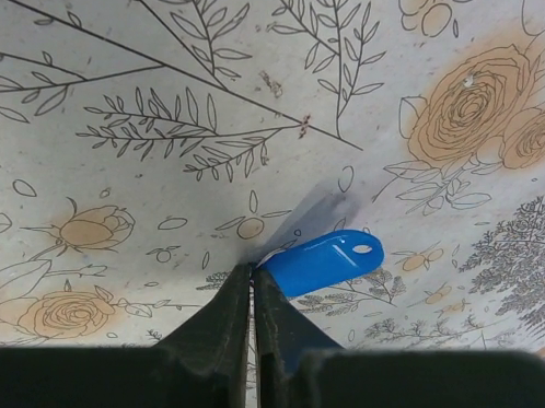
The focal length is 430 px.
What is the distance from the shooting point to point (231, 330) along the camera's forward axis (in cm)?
8.7

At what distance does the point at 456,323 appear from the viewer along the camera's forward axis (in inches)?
10.38

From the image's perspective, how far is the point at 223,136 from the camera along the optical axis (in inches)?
4.25

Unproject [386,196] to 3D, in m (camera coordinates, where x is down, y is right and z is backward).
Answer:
(-0.003, 0.039, -0.149)

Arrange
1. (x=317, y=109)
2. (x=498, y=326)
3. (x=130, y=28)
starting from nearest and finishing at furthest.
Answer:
(x=130, y=28)
(x=317, y=109)
(x=498, y=326)

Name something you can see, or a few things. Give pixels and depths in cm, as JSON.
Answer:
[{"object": "blue key", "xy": [322, 260], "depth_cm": 14.5}]

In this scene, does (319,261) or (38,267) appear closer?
(38,267)

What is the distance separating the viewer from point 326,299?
184 millimetres

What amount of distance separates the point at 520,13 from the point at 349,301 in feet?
0.411

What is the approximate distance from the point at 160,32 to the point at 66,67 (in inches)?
0.78

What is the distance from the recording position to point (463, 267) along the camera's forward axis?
0.692ft

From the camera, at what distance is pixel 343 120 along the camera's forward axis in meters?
0.119

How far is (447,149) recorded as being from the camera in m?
0.143

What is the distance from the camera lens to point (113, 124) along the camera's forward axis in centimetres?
9.5

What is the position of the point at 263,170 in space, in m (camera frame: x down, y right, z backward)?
(-0.009, -0.003, -0.121)

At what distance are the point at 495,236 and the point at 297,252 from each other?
10.9 centimetres

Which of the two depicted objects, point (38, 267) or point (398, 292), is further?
point (398, 292)
